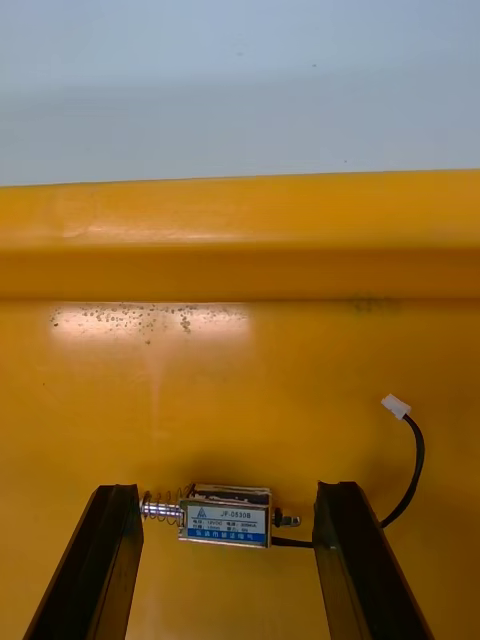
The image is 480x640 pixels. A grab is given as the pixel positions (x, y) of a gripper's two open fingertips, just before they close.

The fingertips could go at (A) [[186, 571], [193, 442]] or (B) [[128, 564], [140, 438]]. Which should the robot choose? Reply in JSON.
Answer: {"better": "A", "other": "slips"}

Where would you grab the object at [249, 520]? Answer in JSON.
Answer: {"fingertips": [[205, 563], [206, 453]]}

